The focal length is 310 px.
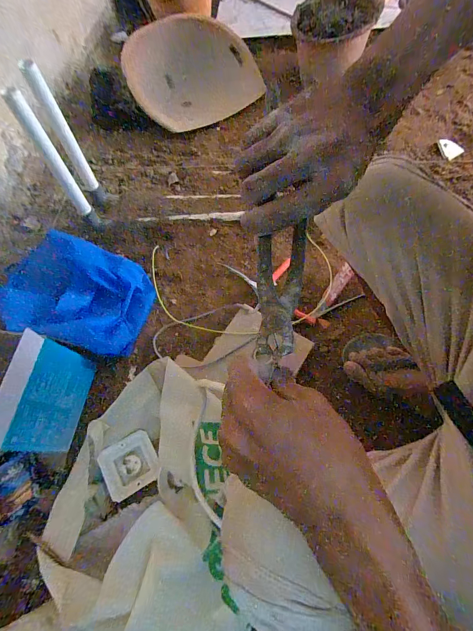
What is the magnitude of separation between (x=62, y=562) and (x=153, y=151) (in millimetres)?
1025

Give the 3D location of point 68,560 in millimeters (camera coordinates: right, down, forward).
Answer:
(-231, 336, 426)

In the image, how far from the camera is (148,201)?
842mm

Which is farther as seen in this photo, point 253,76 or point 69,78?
point 253,76

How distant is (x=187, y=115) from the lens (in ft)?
4.300

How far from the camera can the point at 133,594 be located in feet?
1.231

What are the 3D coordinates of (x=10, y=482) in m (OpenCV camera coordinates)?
(-0.359, 0.264, 0.491)

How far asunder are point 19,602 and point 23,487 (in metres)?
0.152

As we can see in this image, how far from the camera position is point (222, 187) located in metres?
0.882

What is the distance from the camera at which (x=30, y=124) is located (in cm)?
59.1

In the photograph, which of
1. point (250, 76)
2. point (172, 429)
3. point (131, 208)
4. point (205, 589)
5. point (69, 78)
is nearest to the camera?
point (205, 589)

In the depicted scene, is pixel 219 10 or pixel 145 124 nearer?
pixel 145 124

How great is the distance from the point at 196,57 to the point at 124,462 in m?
1.333

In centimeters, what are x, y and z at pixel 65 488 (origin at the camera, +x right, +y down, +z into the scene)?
(-27.0, 27.2, 48.8)

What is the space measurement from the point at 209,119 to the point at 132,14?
439mm

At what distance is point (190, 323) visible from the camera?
681 millimetres

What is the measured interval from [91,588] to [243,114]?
1204 mm

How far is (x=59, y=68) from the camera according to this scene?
3.177ft

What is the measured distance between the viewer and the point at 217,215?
0.811 metres

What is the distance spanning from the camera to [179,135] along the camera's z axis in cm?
100.7

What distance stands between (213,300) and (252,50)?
1093 millimetres

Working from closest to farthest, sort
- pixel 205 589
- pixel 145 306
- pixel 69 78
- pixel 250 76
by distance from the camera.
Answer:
pixel 205 589 < pixel 145 306 < pixel 69 78 < pixel 250 76

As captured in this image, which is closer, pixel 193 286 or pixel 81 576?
pixel 81 576
